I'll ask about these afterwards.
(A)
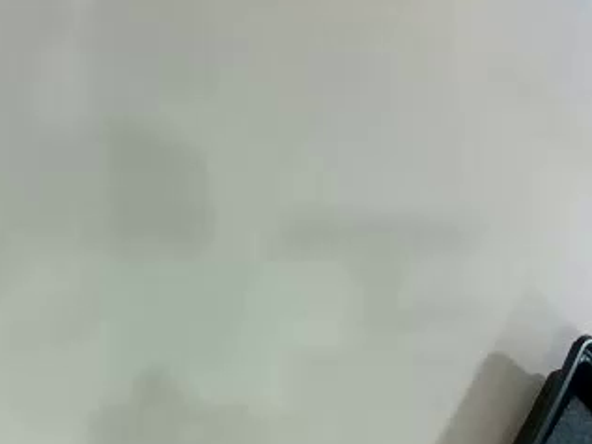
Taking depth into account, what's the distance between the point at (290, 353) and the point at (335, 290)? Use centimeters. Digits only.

3.2

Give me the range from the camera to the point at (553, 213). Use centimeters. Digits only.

31.9

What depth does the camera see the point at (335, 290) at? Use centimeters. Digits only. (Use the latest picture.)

27.3

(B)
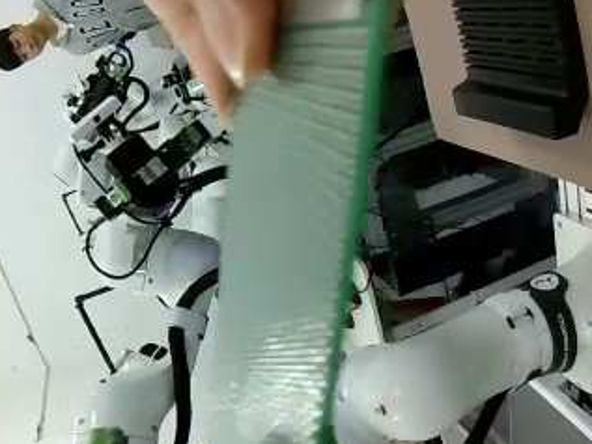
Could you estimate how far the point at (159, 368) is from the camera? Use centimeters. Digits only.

87.5

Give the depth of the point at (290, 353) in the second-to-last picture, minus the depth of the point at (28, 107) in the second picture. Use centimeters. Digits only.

-438.2

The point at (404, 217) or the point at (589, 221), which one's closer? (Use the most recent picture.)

point at (589, 221)

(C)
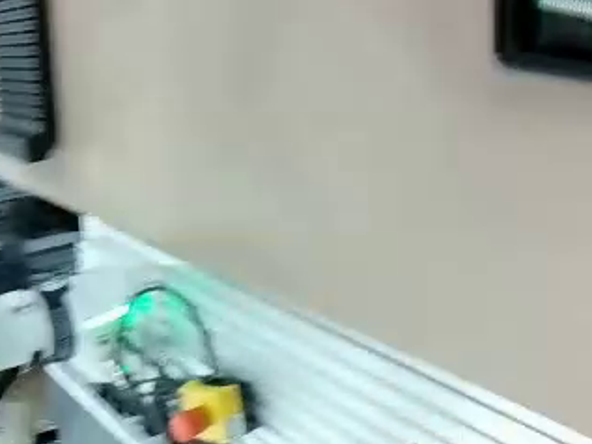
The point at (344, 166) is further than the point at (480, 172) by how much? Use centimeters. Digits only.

8.0

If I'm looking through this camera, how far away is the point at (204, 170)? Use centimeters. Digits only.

59.4

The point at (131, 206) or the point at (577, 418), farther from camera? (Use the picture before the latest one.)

point at (577, 418)

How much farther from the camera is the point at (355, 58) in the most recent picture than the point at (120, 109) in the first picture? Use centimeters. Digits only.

17.9

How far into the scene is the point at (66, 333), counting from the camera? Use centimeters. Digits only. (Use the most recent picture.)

97.0

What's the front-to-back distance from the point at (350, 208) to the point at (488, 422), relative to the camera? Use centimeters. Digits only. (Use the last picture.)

11.5

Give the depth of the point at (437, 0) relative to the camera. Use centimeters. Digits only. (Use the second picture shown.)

74.0

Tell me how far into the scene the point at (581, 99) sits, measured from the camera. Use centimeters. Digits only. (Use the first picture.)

34.4

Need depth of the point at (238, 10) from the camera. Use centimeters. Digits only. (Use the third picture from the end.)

28.9

